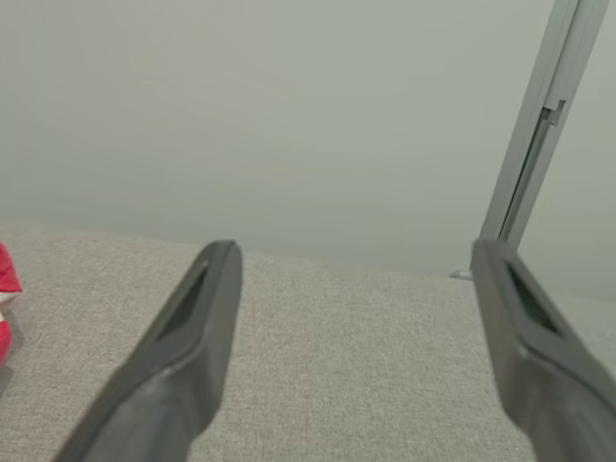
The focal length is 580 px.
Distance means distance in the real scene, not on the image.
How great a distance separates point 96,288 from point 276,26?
40.0 cm

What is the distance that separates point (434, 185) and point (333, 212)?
0.138m

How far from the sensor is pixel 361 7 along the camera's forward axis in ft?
2.195

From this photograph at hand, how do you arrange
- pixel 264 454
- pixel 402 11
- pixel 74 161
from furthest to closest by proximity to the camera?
pixel 74 161
pixel 402 11
pixel 264 454

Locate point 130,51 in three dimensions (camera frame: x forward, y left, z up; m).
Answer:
(0.688, 0.205, 0.208)

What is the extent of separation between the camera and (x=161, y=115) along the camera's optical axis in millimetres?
721

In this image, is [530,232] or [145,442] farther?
[530,232]

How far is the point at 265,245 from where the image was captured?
31.34 inches

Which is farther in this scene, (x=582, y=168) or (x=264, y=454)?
(x=582, y=168)

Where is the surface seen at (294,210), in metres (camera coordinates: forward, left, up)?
(0.777, 0.017, 0.026)

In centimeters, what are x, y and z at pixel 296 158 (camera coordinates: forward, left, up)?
(74.6, 1.4, 9.1)

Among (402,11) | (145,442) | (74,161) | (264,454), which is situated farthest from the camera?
(74,161)

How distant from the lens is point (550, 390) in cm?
7.4

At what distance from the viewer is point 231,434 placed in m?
0.298

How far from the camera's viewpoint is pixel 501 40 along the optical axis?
0.687 meters

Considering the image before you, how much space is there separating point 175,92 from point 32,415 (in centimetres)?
48.7

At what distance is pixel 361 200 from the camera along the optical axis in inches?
30.45

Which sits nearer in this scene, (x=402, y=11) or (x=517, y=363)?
(x=517, y=363)

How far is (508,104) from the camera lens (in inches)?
28.45

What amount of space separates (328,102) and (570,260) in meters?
0.423

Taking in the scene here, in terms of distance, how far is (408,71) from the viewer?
703mm

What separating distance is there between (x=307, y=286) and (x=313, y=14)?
0.365 meters

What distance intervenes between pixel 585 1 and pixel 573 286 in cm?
40.6
